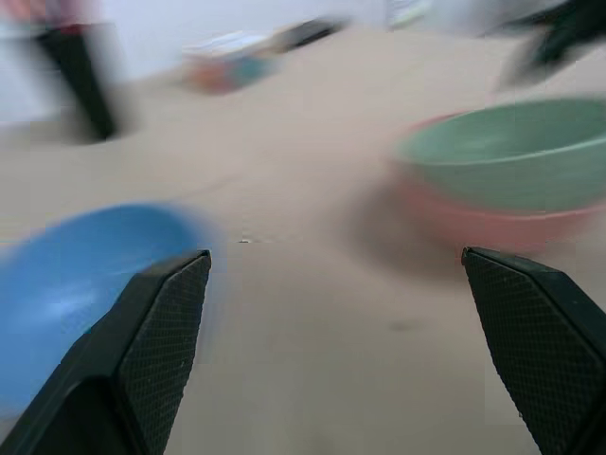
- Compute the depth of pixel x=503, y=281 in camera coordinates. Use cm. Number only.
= 8.3
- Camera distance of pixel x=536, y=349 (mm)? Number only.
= 71
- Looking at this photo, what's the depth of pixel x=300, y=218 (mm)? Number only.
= 305
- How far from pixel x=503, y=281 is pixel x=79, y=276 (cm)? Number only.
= 26.2
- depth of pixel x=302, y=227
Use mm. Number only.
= 296
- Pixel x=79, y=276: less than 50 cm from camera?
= Yes.
